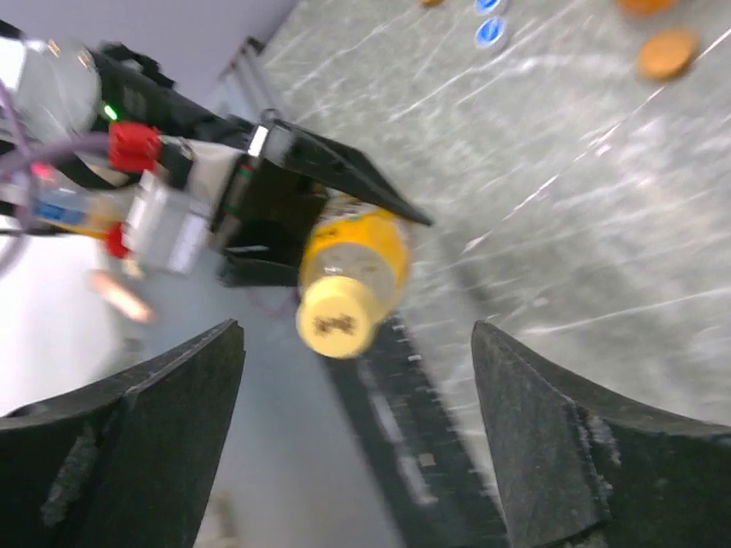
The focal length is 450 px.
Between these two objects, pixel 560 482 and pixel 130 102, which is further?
pixel 130 102

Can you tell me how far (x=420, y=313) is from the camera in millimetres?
475

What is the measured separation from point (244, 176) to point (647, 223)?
31.2cm

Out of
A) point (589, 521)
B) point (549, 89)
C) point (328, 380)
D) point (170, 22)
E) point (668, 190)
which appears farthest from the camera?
point (170, 22)

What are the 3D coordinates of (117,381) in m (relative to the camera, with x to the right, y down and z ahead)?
(-0.052, 0.023, 0.091)

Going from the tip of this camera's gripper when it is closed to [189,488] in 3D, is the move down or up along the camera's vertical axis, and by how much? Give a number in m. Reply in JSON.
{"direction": "down", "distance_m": 0.032}

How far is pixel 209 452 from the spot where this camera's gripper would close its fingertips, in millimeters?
58

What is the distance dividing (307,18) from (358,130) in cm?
23.5

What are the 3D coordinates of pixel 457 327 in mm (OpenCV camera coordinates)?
(83, 55, 447)

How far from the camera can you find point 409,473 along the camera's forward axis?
0.452 meters

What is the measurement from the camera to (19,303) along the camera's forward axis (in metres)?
1.212

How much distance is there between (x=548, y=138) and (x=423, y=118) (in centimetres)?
15.0

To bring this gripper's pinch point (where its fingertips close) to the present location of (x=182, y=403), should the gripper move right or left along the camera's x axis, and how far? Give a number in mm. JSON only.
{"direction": "left", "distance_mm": 37}

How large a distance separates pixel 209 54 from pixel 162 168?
24.99 inches

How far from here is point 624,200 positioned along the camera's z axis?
37.1cm

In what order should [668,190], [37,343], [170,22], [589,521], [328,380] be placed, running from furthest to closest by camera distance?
[37,343] > [170,22] > [328,380] > [668,190] > [589,521]

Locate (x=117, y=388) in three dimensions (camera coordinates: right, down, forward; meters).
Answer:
(-0.050, 0.023, 0.087)

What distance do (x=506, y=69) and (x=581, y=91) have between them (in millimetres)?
85

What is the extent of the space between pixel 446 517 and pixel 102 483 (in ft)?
1.376

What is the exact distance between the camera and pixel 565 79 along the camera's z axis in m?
0.414

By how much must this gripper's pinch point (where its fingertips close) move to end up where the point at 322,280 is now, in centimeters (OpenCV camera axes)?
(-1.6, -1.5, 3.4)

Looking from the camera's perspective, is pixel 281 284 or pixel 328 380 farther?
pixel 328 380

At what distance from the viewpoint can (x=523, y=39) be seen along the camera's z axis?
0.446 metres

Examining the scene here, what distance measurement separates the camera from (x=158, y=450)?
8.9cm

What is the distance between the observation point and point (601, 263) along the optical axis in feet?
1.229

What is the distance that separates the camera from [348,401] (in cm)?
51.2

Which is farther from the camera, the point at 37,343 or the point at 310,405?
the point at 37,343
